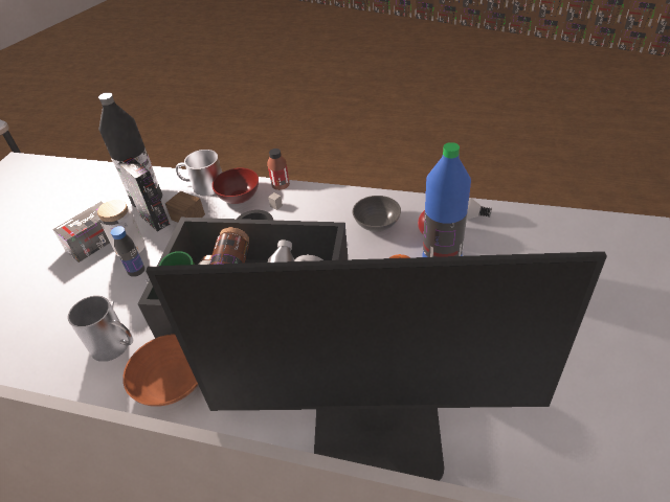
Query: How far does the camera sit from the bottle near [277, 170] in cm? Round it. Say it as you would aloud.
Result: one hundred forty-five centimetres
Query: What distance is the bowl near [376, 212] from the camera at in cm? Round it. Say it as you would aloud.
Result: one hundred thirty-nine centimetres
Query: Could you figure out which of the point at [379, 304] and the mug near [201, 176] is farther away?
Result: the mug near [201, 176]
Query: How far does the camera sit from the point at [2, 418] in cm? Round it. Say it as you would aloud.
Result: ninety-eight centimetres
